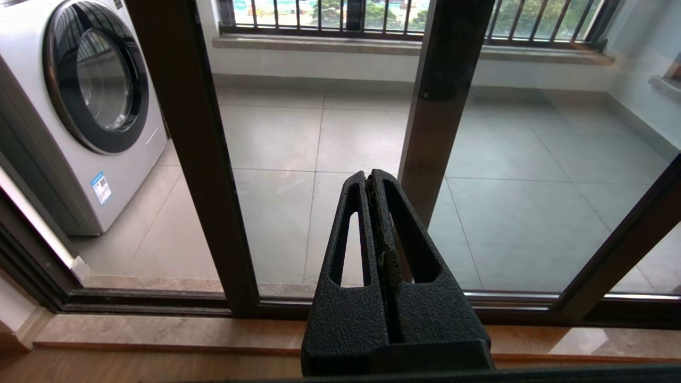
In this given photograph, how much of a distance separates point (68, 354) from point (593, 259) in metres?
1.327

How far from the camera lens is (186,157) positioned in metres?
0.603

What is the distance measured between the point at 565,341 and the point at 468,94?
80.7 centimetres

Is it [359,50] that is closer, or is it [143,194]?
[359,50]

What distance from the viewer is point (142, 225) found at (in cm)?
136.8

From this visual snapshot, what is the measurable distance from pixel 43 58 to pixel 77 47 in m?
0.118

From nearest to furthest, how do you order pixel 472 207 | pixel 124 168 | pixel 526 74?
pixel 526 74 < pixel 472 207 < pixel 124 168

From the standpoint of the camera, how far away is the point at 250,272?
84.5cm

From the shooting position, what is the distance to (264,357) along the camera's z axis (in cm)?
91.6

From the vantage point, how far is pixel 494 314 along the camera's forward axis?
3.058 feet

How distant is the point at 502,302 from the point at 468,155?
0.535 meters

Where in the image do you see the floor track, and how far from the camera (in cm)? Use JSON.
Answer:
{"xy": [159, 301], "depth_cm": 99.9}

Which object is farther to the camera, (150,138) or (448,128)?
(150,138)

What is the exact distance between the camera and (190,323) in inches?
37.91

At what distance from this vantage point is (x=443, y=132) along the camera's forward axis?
0.571m

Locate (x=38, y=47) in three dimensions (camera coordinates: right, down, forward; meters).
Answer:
(-0.776, -0.373, 0.888)

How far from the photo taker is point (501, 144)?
57.7cm

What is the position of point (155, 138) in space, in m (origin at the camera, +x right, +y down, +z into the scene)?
(-0.758, -0.220, 1.414)
